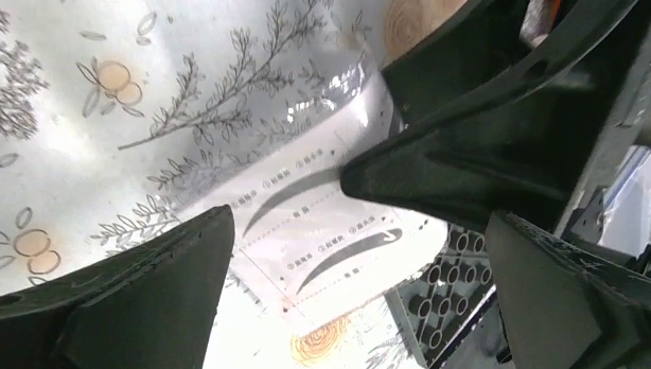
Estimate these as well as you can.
What's the z-distance of point (11, 142) from the camera? Report lengths in centimetres. Tell me briefly. The distance from the camera to point (11, 142) is 14.8 cm.
Give me the range from the camera to point (119, 214). Report lengths in centimetres. Tell me briefly. Measured from the camera, point (119, 214) is 17.3 cm away.
Work out whether point (511, 246) or point (103, 205) is the more distant one. Tell me briefly. Measured from the camera, the farther of point (511, 246) and point (103, 205) is point (103, 205).
